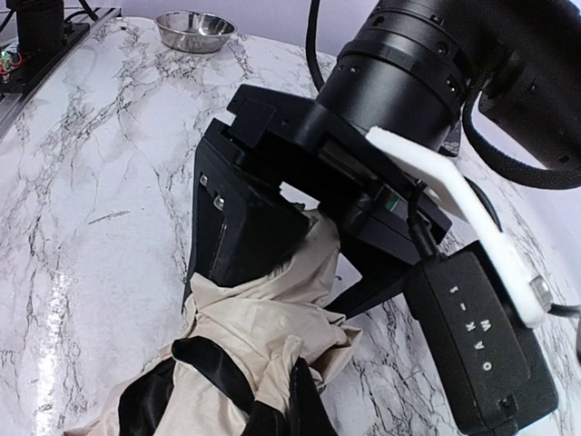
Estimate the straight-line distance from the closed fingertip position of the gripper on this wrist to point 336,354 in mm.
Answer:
40

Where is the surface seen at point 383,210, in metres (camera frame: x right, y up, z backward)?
(0.033, 0.002, -0.100)

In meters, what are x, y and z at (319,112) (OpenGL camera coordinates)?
(0.009, 0.027, -0.078)

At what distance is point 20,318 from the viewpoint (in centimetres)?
12.2

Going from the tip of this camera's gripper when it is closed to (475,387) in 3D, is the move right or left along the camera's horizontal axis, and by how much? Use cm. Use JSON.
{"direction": "right", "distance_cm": 4.1}

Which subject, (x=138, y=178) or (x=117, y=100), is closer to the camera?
(x=138, y=178)

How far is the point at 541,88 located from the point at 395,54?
0.07 metres

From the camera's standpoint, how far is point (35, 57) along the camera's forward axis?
25.3 centimetres

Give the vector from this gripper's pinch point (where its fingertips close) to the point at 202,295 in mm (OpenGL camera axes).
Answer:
(-30, 23, -15)

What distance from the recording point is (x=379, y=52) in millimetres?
99

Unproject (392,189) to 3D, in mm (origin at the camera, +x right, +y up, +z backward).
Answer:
(36, 9, -98)

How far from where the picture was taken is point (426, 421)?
0.16 m

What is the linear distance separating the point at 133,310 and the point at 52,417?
7.6cm

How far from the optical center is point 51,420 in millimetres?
99

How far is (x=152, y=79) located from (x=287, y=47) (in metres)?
0.27

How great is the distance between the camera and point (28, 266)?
0.14m

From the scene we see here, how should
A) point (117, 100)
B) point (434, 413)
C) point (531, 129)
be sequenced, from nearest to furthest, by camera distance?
point (531, 129)
point (434, 413)
point (117, 100)

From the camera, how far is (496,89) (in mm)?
106

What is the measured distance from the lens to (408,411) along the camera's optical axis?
0.16m

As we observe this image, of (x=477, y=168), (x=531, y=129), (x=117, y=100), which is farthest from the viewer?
(x=477, y=168)

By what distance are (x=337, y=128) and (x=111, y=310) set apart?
0.15 metres

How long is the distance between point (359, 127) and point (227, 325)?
3.10 inches

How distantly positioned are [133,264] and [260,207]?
0.398ft

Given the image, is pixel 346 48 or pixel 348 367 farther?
pixel 348 367

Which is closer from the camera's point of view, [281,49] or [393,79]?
[393,79]

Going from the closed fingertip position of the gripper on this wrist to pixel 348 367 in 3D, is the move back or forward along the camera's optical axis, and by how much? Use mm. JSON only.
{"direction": "forward", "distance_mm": 76}

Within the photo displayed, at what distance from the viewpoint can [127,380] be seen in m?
0.13
